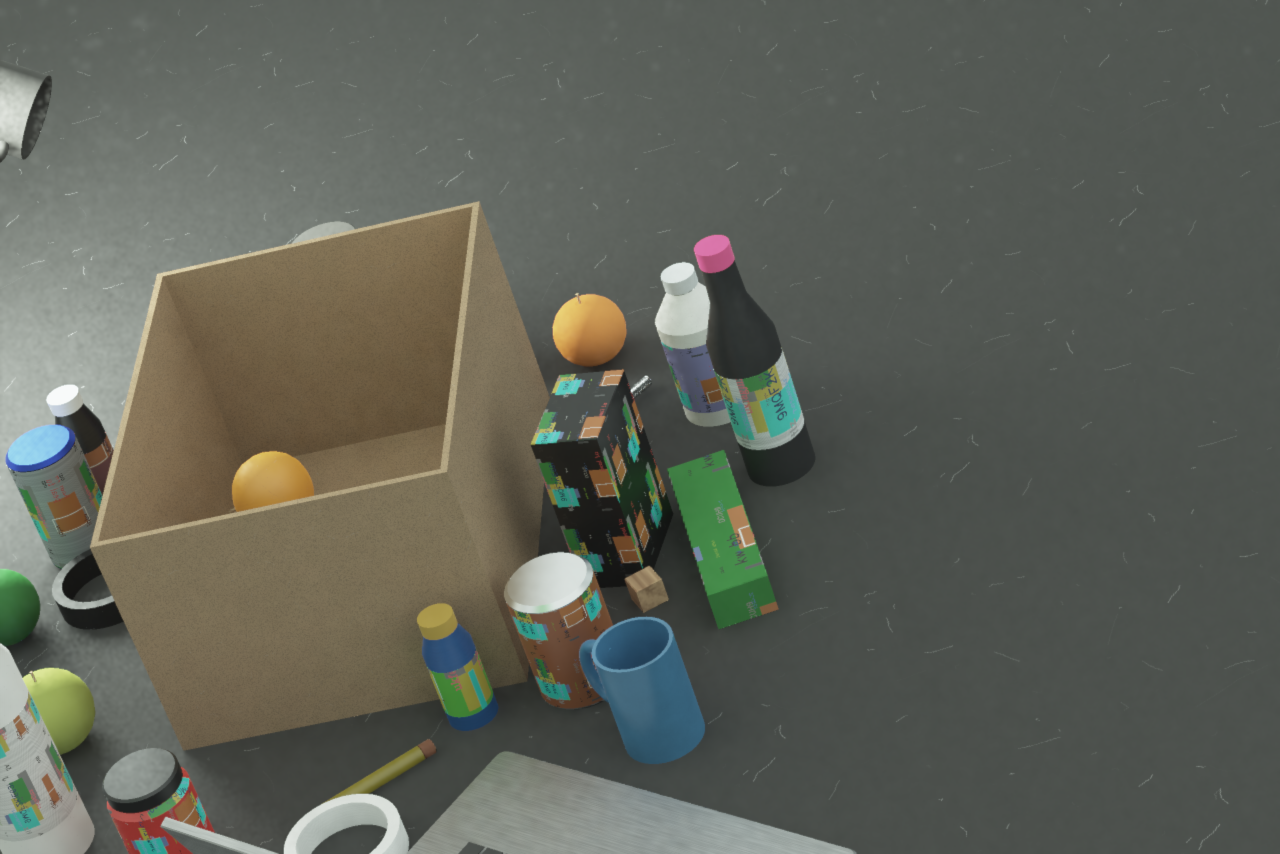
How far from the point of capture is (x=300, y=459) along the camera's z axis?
338.5cm

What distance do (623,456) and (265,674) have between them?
344mm

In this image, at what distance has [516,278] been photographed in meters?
3.541

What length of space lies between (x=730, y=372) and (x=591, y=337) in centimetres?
28.1

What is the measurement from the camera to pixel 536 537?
317.6 cm

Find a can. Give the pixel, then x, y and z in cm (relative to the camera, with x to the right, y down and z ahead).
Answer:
[56, 489], at (-51.9, 5.6, 329.0)

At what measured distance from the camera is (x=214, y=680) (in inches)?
119.62

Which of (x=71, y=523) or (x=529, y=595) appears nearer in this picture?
(x=529, y=595)

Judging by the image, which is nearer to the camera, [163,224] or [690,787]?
[690,787]

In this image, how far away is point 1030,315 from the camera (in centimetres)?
325.3

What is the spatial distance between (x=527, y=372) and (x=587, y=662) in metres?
0.428

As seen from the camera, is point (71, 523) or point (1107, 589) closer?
point (1107, 589)

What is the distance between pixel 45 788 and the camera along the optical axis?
2963 mm

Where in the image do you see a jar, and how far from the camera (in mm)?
(151, 799), 2886 mm

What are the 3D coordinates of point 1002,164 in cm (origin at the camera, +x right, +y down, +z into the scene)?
(34.0, -24.6, 346.5)

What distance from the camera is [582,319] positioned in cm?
334.2

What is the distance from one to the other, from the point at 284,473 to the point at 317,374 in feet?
0.811

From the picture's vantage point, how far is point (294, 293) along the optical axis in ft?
10.787

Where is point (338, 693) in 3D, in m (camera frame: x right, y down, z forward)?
(-0.248, 0.219, 3.043)
